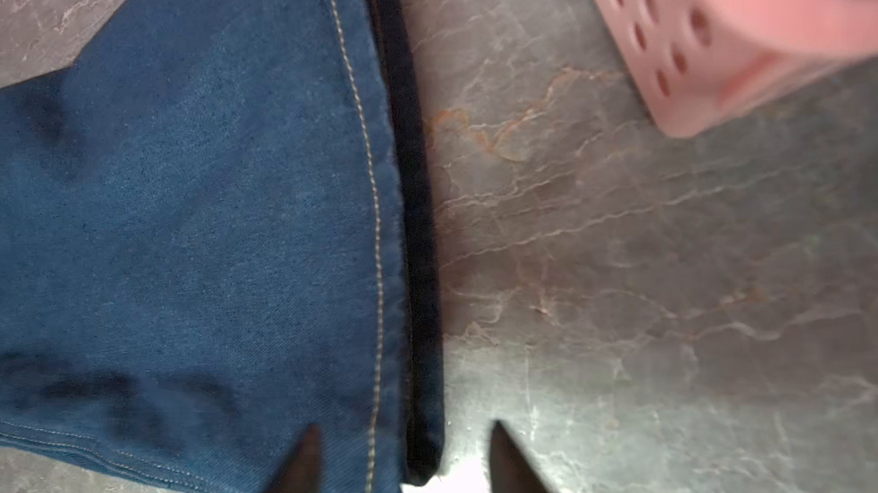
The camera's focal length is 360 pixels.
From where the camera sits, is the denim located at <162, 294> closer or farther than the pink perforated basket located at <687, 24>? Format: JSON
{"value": "farther"}
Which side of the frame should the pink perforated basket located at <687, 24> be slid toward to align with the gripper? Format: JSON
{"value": "left"}
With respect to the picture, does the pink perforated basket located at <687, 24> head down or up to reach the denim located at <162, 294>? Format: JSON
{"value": "down"}
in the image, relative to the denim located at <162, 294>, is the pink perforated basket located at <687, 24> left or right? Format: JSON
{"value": "right"}
